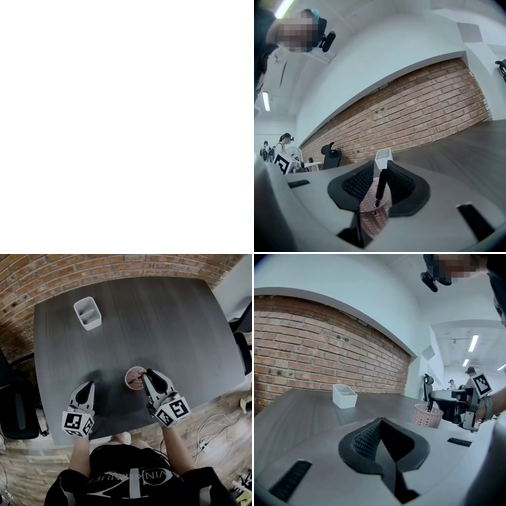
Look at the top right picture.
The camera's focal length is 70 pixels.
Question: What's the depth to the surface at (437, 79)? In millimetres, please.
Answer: About 526mm from the camera.

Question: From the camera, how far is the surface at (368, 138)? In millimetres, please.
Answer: Around 819mm.

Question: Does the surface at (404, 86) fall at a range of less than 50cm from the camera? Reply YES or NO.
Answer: NO

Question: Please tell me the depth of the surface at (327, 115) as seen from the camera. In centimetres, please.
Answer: 100.7cm or so.

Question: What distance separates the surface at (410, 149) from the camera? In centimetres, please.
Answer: Looks like 59.9cm.

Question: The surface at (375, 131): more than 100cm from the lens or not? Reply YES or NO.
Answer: NO

